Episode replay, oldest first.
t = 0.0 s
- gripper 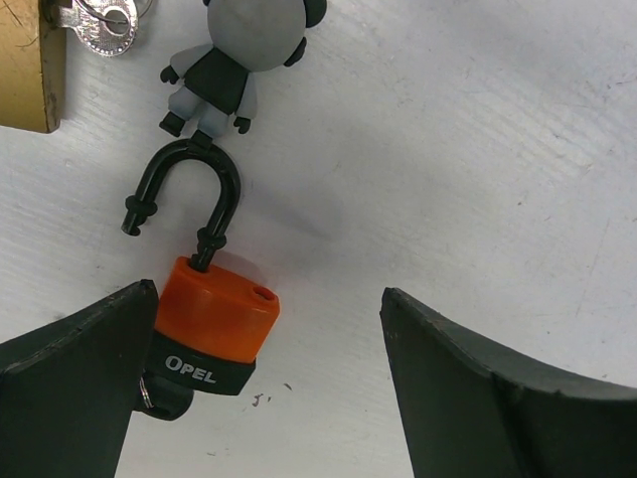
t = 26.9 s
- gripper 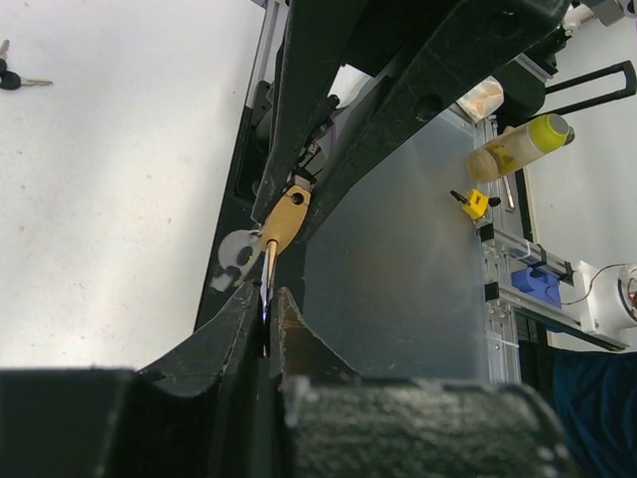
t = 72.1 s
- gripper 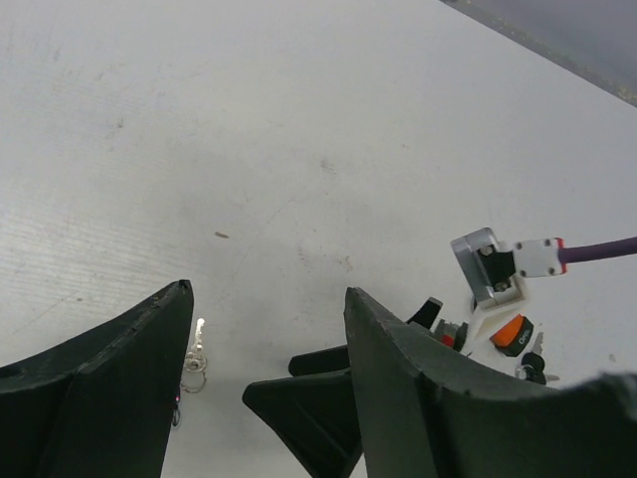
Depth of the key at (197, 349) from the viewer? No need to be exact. Somewhere near 35 centimetres.
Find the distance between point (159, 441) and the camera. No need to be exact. 11 centimetres.
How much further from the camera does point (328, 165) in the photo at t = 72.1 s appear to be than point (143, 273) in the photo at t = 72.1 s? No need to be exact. 10 centimetres more distance.
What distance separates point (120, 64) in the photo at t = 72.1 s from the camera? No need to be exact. I'd estimate 36 centimetres.
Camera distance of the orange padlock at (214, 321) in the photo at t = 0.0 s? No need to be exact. The camera is 15 centimetres from the orange padlock at (214, 321) in the photo at t = 0.0 s.
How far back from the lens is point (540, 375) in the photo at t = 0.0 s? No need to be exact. Estimated at 8 centimetres.
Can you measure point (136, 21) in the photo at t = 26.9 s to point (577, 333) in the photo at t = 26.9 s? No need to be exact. approx 97 centimetres
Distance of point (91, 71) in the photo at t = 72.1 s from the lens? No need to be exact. 35 centimetres.
